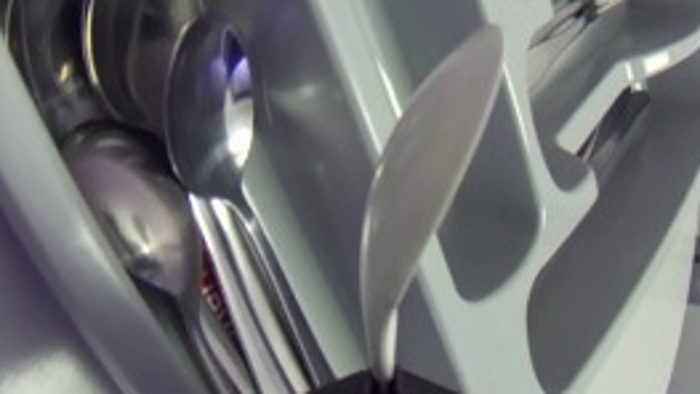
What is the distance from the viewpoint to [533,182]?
6.71 inches

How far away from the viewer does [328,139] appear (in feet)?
0.437

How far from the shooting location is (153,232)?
0.114 meters

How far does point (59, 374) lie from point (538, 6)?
0.161 metres

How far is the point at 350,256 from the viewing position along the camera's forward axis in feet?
0.495

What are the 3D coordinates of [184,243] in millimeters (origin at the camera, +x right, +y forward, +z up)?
(-34, 120, -9)

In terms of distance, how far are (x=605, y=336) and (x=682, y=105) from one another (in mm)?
200

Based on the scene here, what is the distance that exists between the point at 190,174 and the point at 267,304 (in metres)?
0.039

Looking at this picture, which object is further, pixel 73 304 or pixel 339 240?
pixel 339 240

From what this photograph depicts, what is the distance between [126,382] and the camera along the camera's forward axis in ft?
0.334

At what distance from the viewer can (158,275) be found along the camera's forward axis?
0.117 metres

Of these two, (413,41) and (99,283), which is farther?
(413,41)

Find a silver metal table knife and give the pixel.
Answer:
(429, 177)

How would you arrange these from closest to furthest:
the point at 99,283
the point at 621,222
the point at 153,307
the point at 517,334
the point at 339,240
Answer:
the point at 99,283
the point at 153,307
the point at 339,240
the point at 517,334
the point at 621,222

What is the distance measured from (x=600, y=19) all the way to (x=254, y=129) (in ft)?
0.777

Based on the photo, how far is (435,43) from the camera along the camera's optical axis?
0.162m

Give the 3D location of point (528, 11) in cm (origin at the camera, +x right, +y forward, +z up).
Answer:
(5.1, 16.4, 5.4)

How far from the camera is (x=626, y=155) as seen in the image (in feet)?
1.018
